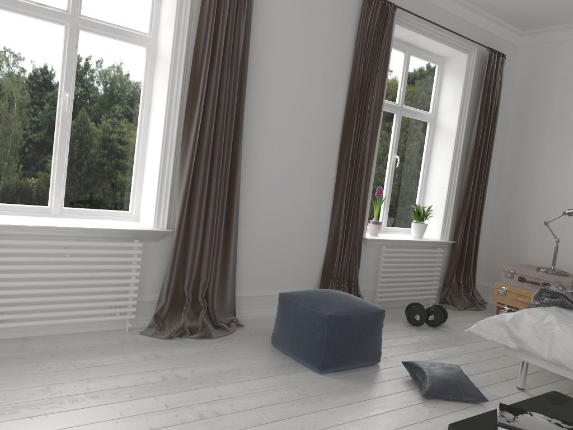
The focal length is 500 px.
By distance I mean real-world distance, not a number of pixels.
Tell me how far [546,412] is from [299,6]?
3123 mm

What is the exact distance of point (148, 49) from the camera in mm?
3496

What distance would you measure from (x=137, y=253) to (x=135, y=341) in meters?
0.55

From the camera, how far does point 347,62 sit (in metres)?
4.14

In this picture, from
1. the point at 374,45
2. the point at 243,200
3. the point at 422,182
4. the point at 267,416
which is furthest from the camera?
the point at 422,182

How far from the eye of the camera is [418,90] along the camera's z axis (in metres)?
5.21

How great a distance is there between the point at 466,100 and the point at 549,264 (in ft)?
6.25

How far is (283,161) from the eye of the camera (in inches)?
153

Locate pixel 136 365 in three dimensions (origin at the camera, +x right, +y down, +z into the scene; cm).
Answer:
(-83, 83, 274)

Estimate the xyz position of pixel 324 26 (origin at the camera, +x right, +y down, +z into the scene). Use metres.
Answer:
(0.30, -1.50, 3.95)

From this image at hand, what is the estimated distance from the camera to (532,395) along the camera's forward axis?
3.04 meters

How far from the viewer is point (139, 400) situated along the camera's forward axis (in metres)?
2.35

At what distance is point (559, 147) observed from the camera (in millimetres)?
5130

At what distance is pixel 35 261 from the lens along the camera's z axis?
2.94m

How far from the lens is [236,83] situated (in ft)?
11.1

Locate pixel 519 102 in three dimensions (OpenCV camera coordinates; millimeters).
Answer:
(2583, -1250, 5499)

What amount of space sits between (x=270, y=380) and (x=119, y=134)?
197 centimetres

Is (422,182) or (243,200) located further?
(422,182)

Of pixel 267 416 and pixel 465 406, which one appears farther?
pixel 465 406

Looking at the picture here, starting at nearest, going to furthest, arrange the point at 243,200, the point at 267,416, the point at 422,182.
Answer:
the point at 267,416 → the point at 243,200 → the point at 422,182

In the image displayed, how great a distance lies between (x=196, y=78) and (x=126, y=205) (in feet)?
3.44

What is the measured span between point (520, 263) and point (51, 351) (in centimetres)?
466

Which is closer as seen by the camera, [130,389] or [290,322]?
[130,389]
